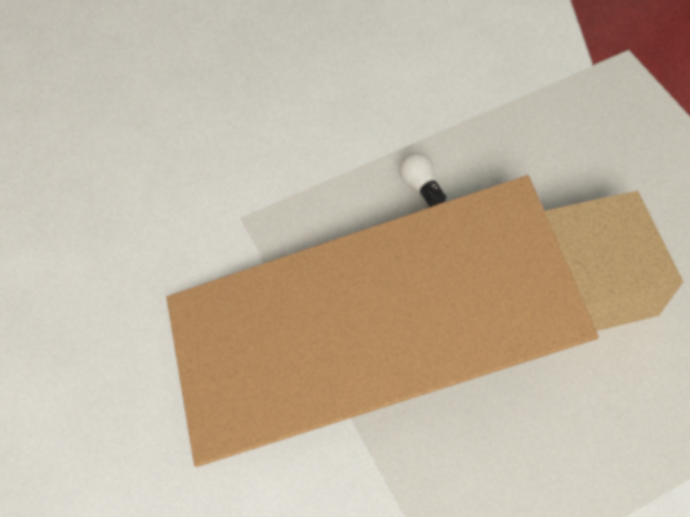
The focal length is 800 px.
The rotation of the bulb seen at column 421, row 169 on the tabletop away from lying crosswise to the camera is 63 degrees.
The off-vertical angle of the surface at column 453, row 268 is 78 degrees.
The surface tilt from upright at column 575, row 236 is 90 degrees.
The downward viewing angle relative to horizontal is 59 degrees.
